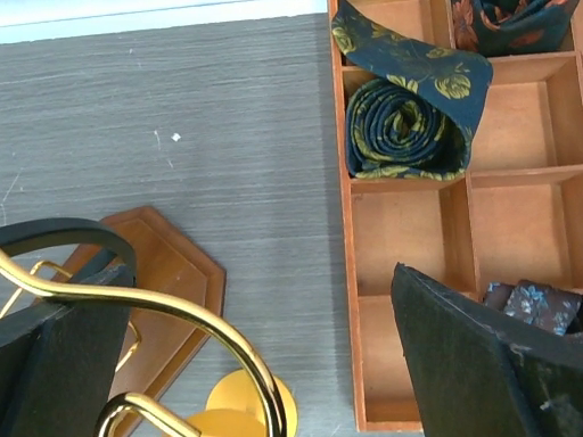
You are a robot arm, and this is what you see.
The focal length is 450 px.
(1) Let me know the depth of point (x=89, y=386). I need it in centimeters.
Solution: 11.1 cm
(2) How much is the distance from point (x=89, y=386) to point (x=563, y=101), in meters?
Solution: 0.371 m
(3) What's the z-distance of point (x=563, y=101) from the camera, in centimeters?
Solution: 34.5 cm
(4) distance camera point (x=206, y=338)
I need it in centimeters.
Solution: 36.4 cm
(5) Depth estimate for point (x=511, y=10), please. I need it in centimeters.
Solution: 33.8 cm
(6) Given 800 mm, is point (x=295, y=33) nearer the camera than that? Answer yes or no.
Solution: yes
